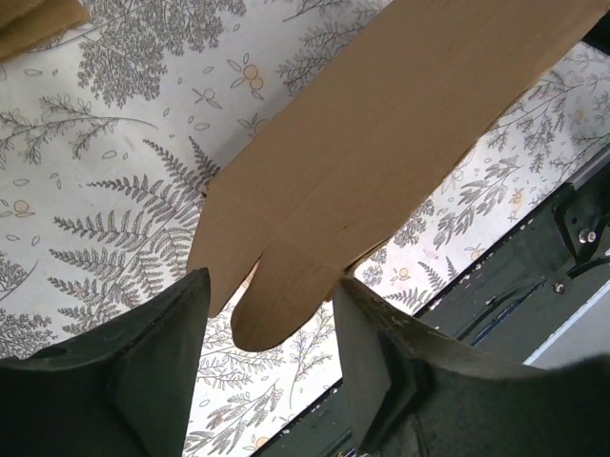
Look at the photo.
**Relative to my fingertips, how far to the side is the box at column 324, row 186?**
2 cm right.

**What distance separates the box at column 324, row 186 from the camera?**
About 15 cm.

